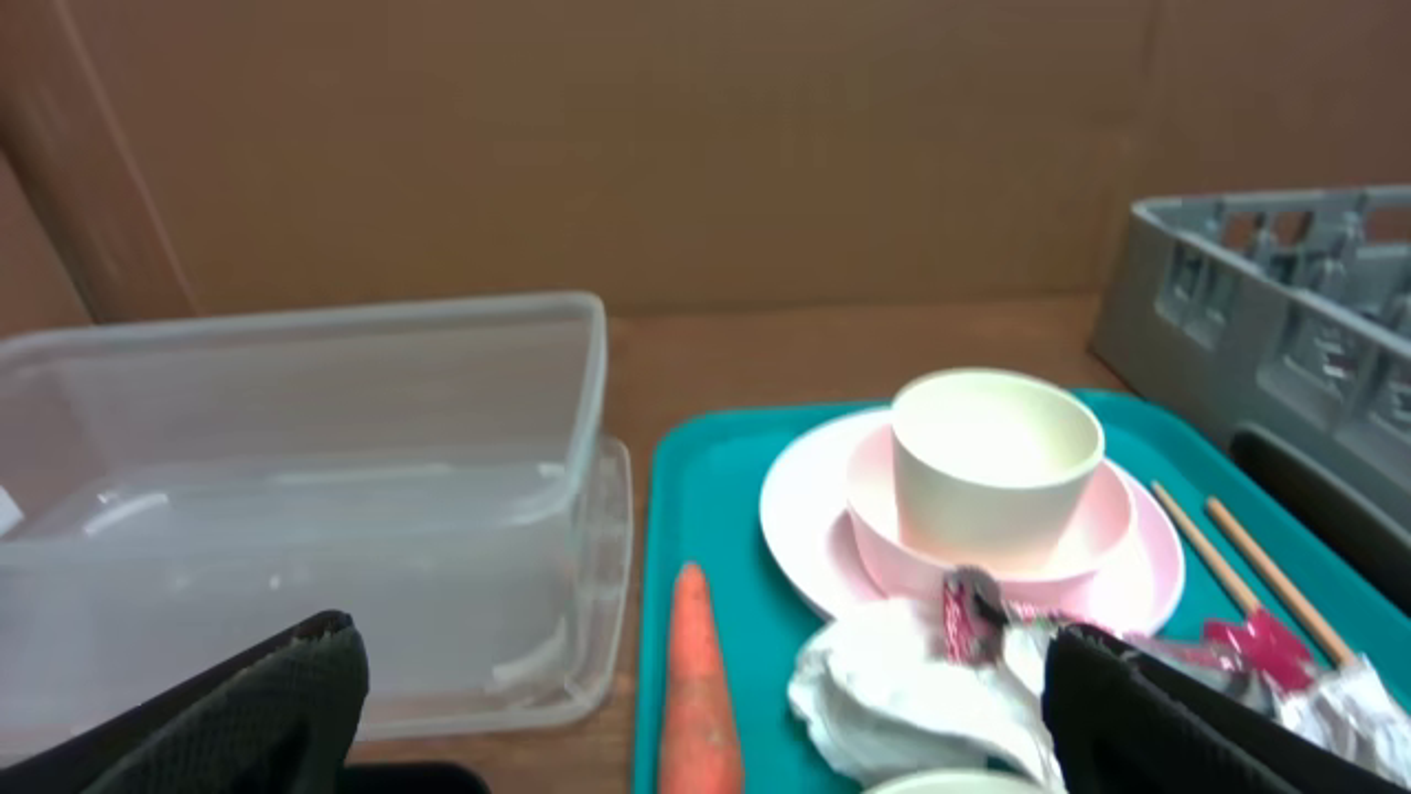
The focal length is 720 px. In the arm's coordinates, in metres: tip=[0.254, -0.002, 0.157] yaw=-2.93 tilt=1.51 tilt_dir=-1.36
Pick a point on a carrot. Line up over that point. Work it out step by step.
Carrot: at (697, 753)
Spot straight below the gripper: below the image
Offset right in the image ≈ -0.007 m
Offset up in the image ≈ 0.078 m
Image right, in the arm's axes = (cos(yaw), sin(yaw)) = (cos(-2.93), sin(-2.93)) = (-0.978, -0.210)
Image up, in the arm's axes = (-sin(yaw), cos(yaw)) = (0.210, -0.978)
Move = offset right × image right + offset up × image up = -0.007 × (-0.978, -0.210) + 0.078 × (0.210, -0.978) = (0.023, -0.075) m
Target = tip + move = (0.254, -0.002) + (0.023, -0.075) = (0.277, -0.077) m
Length of the move = √(0.023² + (-0.075)²) = 0.078 m
Lined up to begin with (within 0.02 m)? 0.078 ≥ 0.02, so no
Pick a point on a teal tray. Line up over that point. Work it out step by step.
Teal tray: at (717, 451)
Spot straight below the gripper: below the image
Offset right in the image ≈ 0.001 m
Offset up in the image ≈ 0.291 m
Image right, in the arm's axes = (cos(yaw), sin(yaw)) = (cos(-2.93), sin(-2.93)) = (-0.978, -0.210)
Image up, in the arm's axes = (-sin(yaw), cos(yaw)) = (0.210, -0.978)
Move = offset right × image right + offset up × image up = 0.001 × (-0.978, -0.210) + 0.291 × (0.210, -0.978) = (0.060, -0.285) m
Target = tip + move = (0.254, -0.002) + (0.060, -0.285) = (0.314, -0.287) m
Length of the move = √(0.060² + (-0.285)²) = 0.291 m
Lined up to begin with (within 0.02 m)? 0.291 ≥ 0.02, so no
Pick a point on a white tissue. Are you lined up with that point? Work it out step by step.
White tissue: at (905, 713)
Spot straight below the gripper: below the image
Offset right in the image ≈ 0.057 m
Offset up in the image ≈ 0.074 m
Image right, in the arm's axes = (cos(yaw), sin(yaw)) = (cos(-2.93), sin(-2.93)) = (-0.978, -0.210)
Image up, in the arm's axes = (-sin(yaw), cos(yaw)) = (0.210, -0.978)
Move = offset right × image right + offset up × image up = 0.057 × (-0.978, -0.210) + 0.074 × (0.210, -0.978) = (-0.040, -0.084) m
Target = tip + move = (0.254, -0.002) + (-0.040, -0.084) = (0.214, -0.086) m
Length of the move = √((-0.040)² + (-0.084)²) = 0.093 m
Lined up (within 0.02 m)? 0.093 ≥ 0.02, so no
